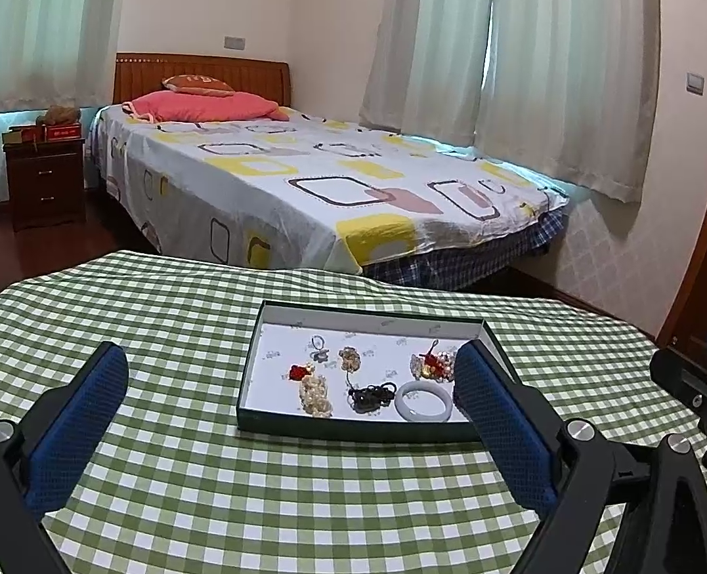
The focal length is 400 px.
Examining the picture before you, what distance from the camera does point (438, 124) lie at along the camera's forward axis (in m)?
2.020

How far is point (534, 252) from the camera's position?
6.263ft

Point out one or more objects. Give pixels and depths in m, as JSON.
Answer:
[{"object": "tray", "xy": [358, 431], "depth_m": 0.394}]

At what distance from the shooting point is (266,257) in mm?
901

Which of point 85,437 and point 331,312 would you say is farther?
point 331,312

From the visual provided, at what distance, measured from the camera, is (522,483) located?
0.079m

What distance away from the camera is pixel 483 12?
1649 mm

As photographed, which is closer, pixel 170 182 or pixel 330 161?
pixel 170 182

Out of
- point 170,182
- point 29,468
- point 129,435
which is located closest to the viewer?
point 29,468

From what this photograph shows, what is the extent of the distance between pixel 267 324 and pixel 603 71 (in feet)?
5.777

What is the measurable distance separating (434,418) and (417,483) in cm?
9.2

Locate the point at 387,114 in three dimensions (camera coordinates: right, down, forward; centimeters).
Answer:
(22.4, -100.9, 224.3)

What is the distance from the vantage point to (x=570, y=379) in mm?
546

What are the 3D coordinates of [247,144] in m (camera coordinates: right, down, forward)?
(-0.396, -0.536, 1.424)

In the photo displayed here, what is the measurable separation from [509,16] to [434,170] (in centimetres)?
97.9

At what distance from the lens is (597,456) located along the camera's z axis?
6.9 centimetres

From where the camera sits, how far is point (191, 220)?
3.717 feet

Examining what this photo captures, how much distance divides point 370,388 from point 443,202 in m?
0.822
